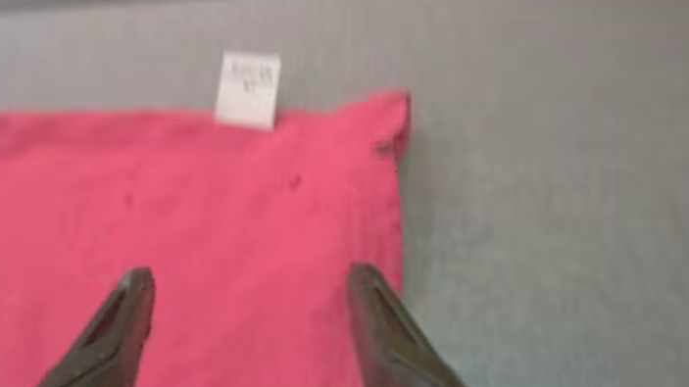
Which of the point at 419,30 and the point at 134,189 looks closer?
the point at 134,189

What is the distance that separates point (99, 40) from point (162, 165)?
0.12m

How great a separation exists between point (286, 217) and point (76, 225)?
0.289 ft

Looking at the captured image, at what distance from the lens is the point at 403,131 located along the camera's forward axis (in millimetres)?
194

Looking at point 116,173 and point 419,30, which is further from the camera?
point 419,30

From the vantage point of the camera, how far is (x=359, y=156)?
0.615 ft

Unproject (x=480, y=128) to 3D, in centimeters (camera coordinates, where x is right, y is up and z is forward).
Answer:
(5.6, 2.6, 22.3)

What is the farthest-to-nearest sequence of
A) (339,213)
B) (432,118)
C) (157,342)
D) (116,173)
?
(432,118)
(116,173)
(339,213)
(157,342)

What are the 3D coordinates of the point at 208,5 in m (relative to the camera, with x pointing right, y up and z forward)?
(-0.084, 0.116, 0.299)

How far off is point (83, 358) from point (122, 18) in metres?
0.28

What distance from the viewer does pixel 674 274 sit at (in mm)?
185

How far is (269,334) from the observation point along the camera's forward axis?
0.16 metres

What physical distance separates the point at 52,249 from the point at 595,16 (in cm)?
28.1

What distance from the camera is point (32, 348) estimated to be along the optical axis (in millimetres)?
152

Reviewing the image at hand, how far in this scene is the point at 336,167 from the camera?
0.19 m

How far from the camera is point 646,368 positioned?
166 mm

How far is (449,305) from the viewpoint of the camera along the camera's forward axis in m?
0.17

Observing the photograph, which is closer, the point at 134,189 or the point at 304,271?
the point at 304,271

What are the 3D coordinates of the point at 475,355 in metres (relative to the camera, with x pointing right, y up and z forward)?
(0.042, -0.053, 0.165)

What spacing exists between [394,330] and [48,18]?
0.32 m

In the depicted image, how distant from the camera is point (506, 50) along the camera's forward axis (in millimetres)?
256

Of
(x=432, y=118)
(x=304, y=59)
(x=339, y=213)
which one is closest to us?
(x=339, y=213)

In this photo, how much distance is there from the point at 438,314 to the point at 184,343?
0.289ft
